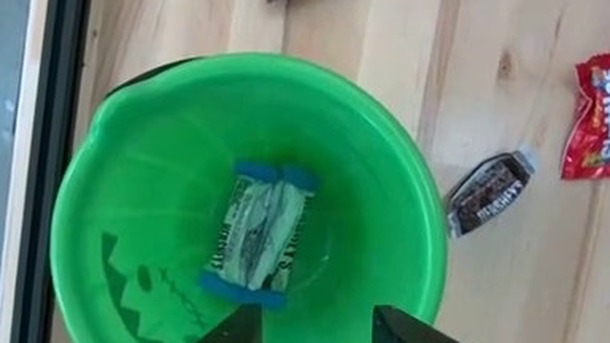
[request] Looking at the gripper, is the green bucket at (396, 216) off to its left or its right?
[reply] right
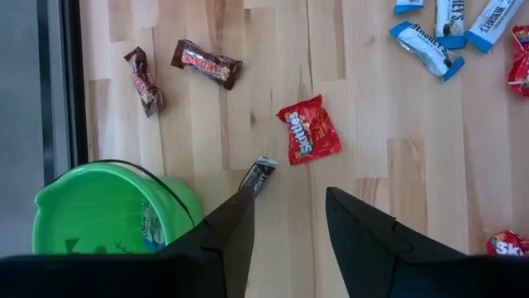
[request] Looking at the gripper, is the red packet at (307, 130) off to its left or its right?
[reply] right
